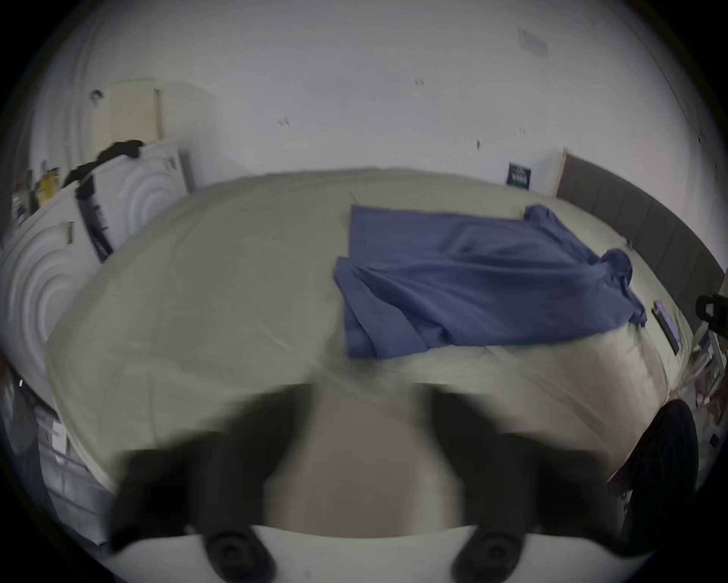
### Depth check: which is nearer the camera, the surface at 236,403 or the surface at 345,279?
the surface at 236,403

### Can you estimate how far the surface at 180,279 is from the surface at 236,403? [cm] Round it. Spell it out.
twenty centimetres

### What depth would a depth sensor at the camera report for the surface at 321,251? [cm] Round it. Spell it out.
twenty-six centimetres

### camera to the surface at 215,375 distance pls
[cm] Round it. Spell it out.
fifteen centimetres

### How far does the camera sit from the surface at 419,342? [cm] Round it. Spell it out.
seventeen centimetres

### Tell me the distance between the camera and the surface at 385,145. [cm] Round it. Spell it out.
eighty-seven centimetres

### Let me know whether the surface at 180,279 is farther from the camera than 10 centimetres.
yes

